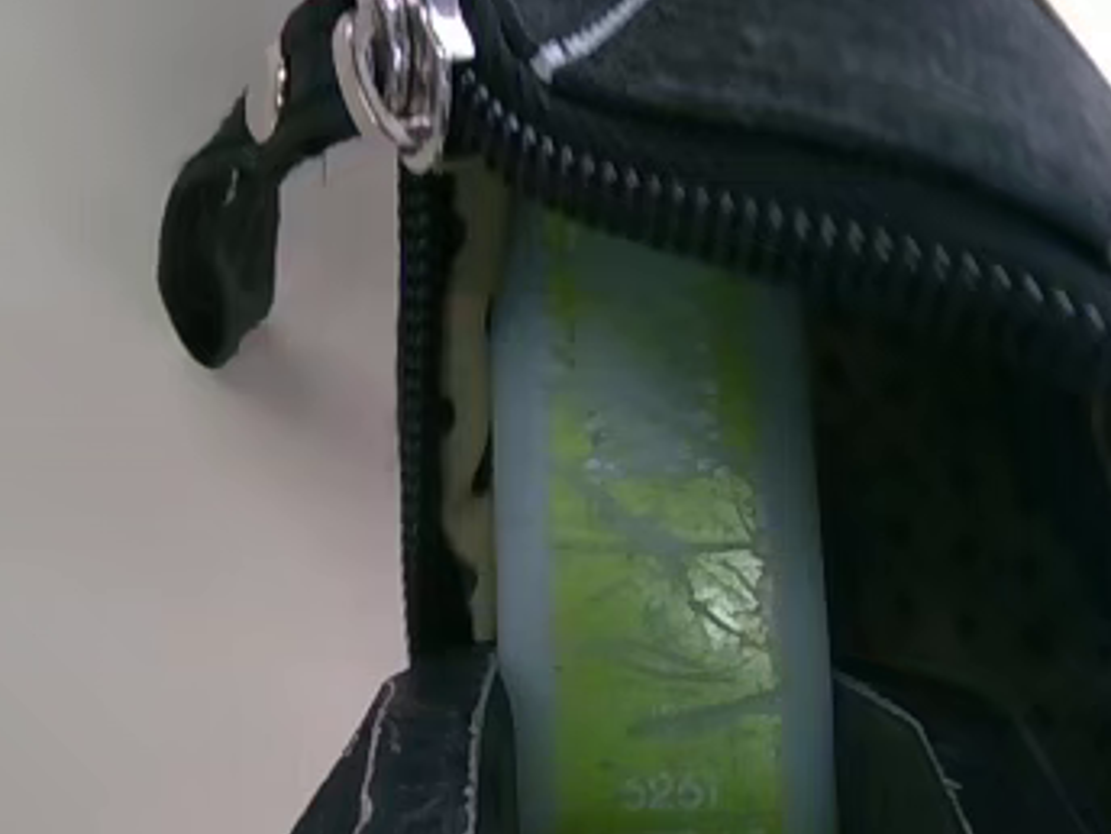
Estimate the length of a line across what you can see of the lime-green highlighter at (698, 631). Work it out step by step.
Physical size ≈ 2.3 cm
Edge pixels: (498, 642), (824, 625)
Apparent size = √((824 − 498)² + (642 − 625)²) = 326 px
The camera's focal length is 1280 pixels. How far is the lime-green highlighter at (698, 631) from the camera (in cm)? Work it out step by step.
Depth = focal length × physical size ÷ apparent size = 1280 × 2.3 ÷ 326 = 9.0 cm
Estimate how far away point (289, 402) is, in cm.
15.6
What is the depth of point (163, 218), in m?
0.154
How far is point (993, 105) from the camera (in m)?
0.080
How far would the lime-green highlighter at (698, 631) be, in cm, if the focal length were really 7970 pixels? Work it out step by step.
Depth = focal length × physical size ÷ apparent size = 7970 × 2.3 ÷ 326 = 56.2 cm
